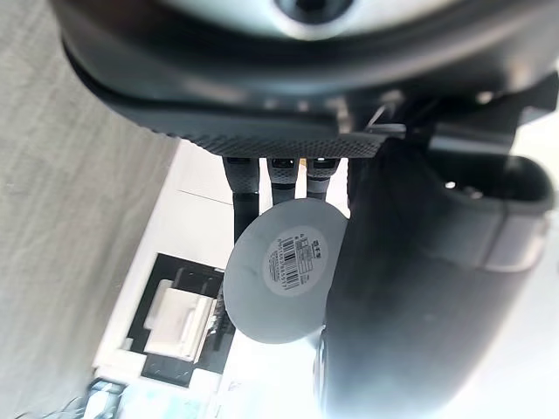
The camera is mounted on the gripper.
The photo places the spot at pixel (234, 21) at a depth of 4.0 centimeters.
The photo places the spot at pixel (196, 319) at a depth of 132.8 centimeters.
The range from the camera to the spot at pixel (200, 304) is 134.5 centimeters.
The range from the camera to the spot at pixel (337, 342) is 6.7 centimeters.
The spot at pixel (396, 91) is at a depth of 4.6 centimeters.
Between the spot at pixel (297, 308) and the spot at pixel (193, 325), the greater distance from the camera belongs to the spot at pixel (193, 325).
